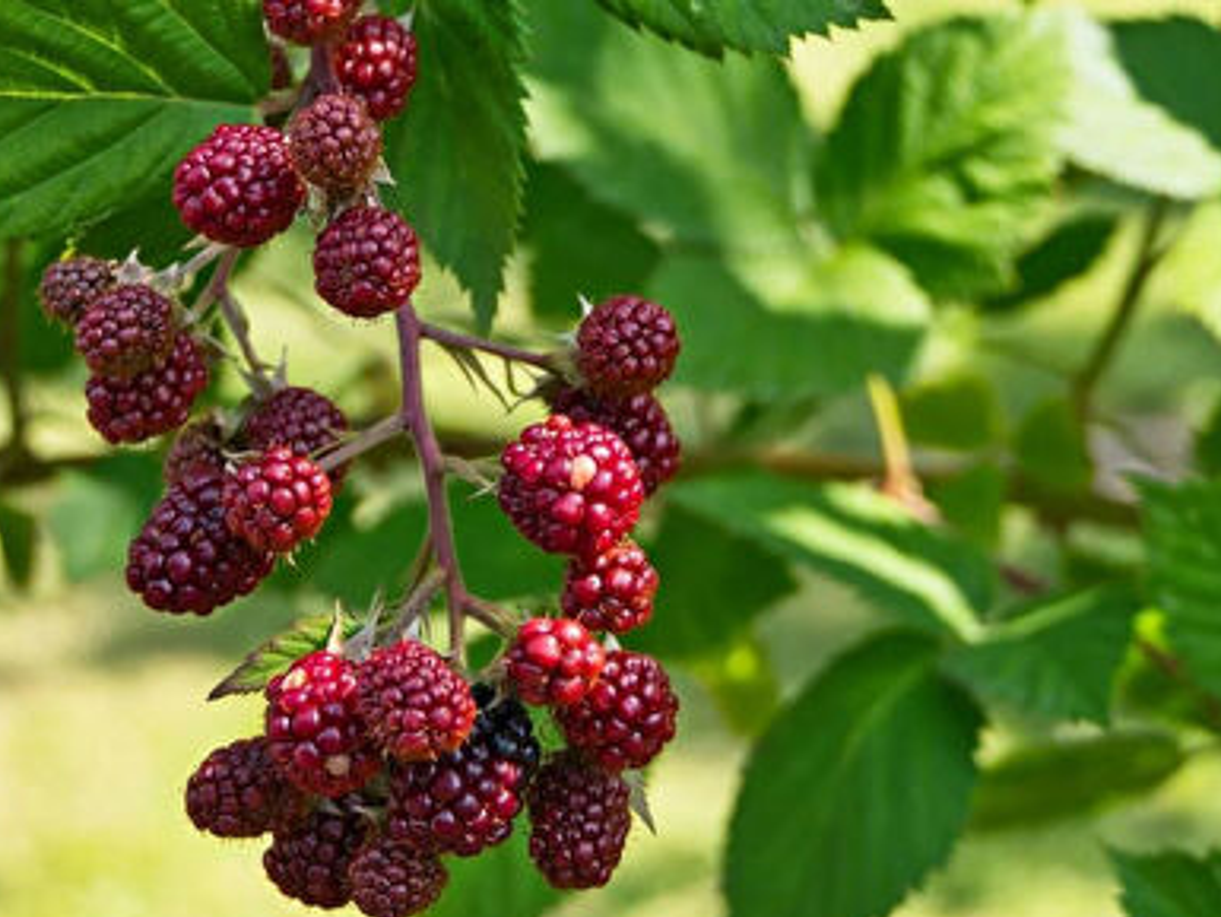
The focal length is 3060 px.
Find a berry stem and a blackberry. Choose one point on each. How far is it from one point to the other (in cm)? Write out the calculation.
Berry stem: at (432, 474), depth ≈ 39.8 cm
Blackberry: at (191, 553), depth ≈ 39.1 cm
Difference across the image ≈ 3.2 cm
Depth difference = 39.8 - 39.1 = 0.7 cm
Total distance = sqrt(difference across the image^2 + depth difference^2) = sqrt(3.2^2 + 0.7^2) = 3.3 cm
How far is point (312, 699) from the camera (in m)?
0.380
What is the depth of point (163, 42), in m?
0.430
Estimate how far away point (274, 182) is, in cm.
39.5
